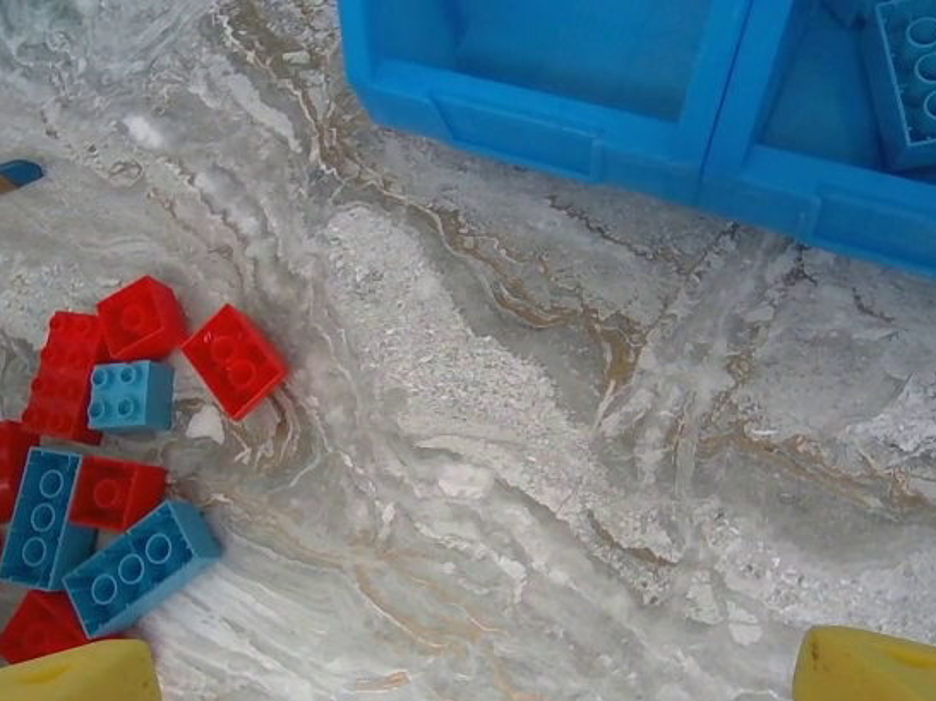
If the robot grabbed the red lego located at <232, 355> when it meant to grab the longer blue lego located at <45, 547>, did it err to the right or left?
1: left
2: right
2
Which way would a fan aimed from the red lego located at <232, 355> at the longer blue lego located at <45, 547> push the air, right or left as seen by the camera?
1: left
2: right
1
